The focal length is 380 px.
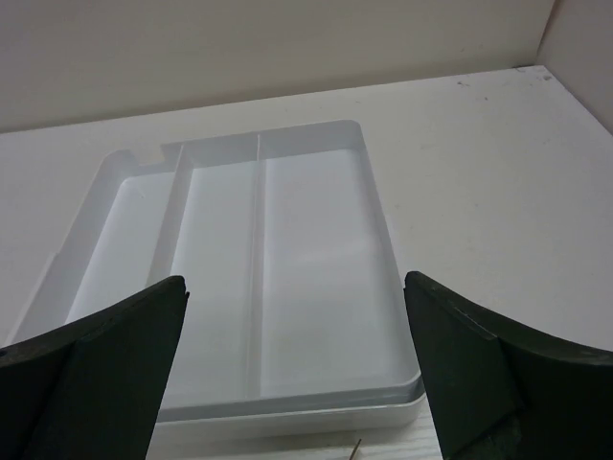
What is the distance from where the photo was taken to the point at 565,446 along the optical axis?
0.061m

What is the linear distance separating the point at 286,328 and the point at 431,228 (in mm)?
148

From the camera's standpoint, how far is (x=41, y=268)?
34.5cm

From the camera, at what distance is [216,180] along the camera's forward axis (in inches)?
15.34

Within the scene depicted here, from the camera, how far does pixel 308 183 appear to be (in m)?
0.372

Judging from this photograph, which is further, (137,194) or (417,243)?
(137,194)

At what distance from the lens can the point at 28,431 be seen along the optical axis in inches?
2.61

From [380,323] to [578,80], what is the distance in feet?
1.234

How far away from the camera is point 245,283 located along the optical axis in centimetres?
30.1

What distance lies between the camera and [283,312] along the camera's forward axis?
28.0 centimetres

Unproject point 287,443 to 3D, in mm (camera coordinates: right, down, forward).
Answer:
(-12, 127, 227)

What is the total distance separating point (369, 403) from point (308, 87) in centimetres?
41.2

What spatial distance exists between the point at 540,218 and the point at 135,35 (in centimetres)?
47.1

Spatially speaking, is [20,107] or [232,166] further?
[20,107]

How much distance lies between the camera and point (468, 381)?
0.297ft

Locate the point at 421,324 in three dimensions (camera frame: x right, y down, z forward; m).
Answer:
(0.038, 0.031, 0.127)

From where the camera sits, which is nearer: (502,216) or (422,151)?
(502,216)
